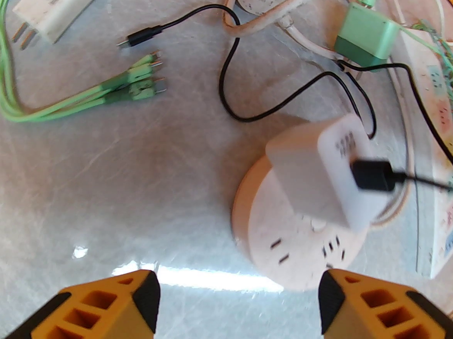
Hey, if someone wanted to slide the round socket @ (x=296, y=249) so it lines up with the gripper, would they push it right or left in the photo?
Answer: left
To get to the white plug @ (x=315, y=172), does the round socket @ (x=296, y=249) need to travel up or down in the frame?
Answer: up
Horizontally in the image, which side of the white plug @ (x=315, y=172) is the gripper on?
Answer: left
Moving 60 mm along the pointing direction, do the gripper's fingertips overshoot the round socket @ (x=296, y=249)? Return a boolean.
Answer: true
